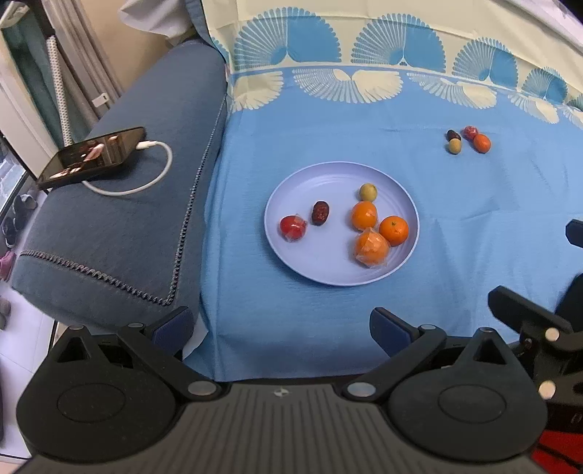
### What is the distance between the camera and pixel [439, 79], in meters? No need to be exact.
0.55 meters

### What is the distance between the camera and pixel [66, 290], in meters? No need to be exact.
0.18 meters

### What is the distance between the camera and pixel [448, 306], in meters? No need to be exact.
0.27 meters

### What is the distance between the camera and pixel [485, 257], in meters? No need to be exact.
0.29 meters

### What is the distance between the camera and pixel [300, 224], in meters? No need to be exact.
0.33 meters

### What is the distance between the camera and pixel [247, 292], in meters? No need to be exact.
0.32 meters

